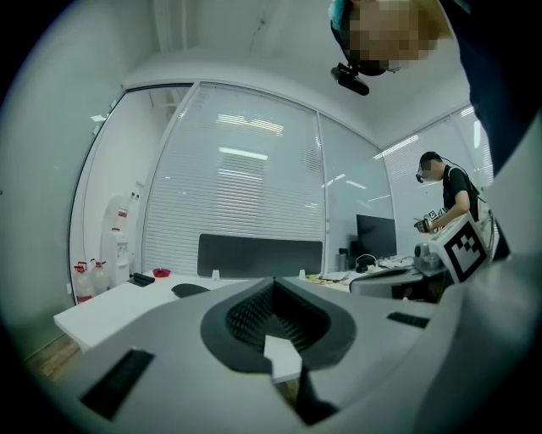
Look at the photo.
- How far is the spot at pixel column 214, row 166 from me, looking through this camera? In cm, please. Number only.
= 75.8
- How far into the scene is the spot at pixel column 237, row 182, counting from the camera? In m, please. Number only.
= 0.790
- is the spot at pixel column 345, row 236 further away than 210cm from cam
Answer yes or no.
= No
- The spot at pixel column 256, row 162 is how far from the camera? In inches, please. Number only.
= 33.4
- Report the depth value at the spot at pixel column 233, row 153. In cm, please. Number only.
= 80.6
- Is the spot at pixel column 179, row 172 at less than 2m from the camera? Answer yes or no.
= Yes
